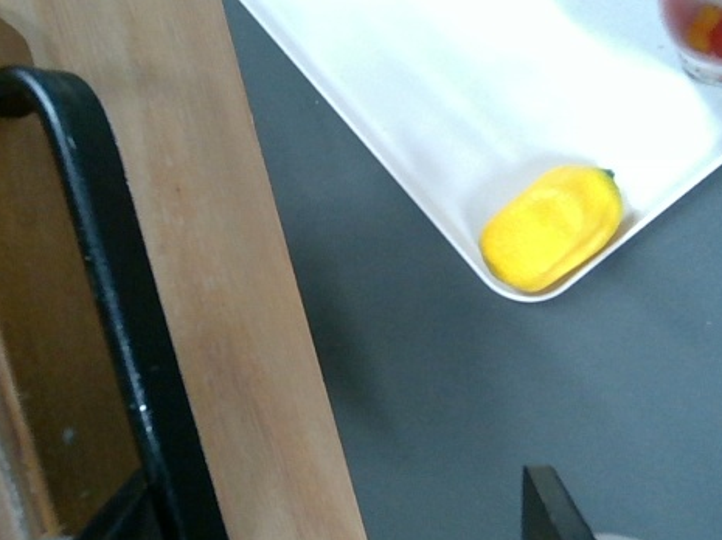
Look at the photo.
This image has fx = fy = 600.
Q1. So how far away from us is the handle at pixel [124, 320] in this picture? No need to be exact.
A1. Roughly 12 centimetres from the viewpoint.

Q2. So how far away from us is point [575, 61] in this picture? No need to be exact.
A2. Roughly 32 centimetres from the viewpoint.

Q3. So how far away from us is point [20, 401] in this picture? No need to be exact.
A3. Roughly 13 centimetres from the viewpoint.

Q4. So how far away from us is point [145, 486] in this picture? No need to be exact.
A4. Roughly 13 centimetres from the viewpoint.

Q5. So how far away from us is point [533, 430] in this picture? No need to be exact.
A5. Roughly 37 centimetres from the viewpoint.

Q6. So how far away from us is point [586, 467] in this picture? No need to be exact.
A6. Roughly 36 centimetres from the viewpoint.

